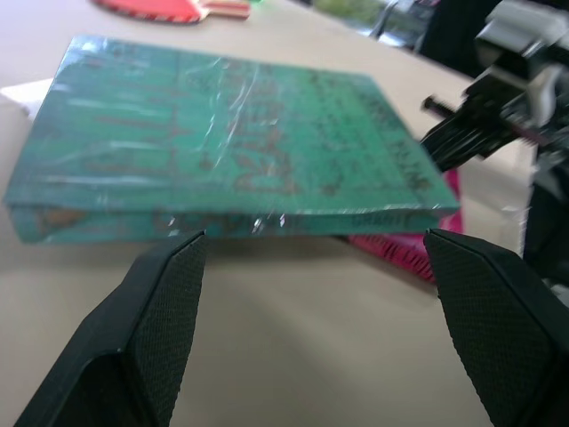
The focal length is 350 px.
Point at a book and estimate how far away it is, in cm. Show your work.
Pixel: (232, 150)
Edges: (26, 140), (409, 132)
Size in pixels = √((409 - 26)² + (140 - 132)²) = 383 px
True size ≈ 23.3 cm
Depth = focal length × true size / size in pixels = 350 × 23.3 / 383 = 21.3 cm
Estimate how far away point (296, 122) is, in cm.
23.5
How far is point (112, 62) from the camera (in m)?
0.233
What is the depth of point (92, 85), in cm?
21.1
